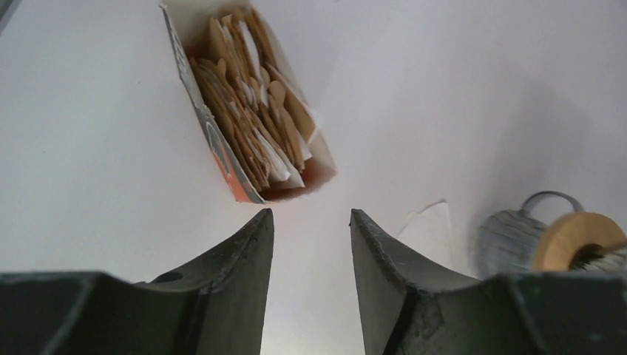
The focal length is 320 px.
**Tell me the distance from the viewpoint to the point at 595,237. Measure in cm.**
30.1

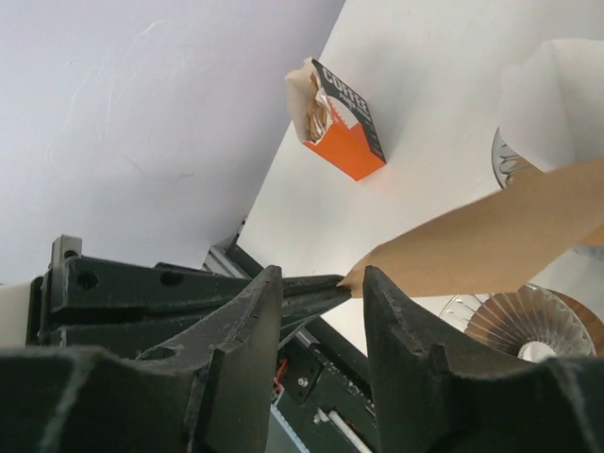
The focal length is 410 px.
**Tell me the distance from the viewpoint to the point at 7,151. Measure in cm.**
62.8

